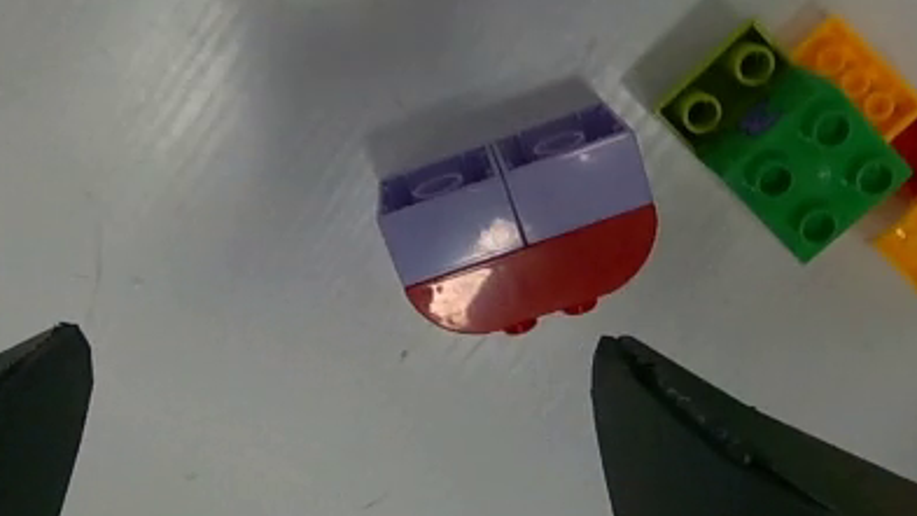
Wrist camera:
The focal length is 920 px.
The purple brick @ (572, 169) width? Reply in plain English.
1.2 in, roughly.

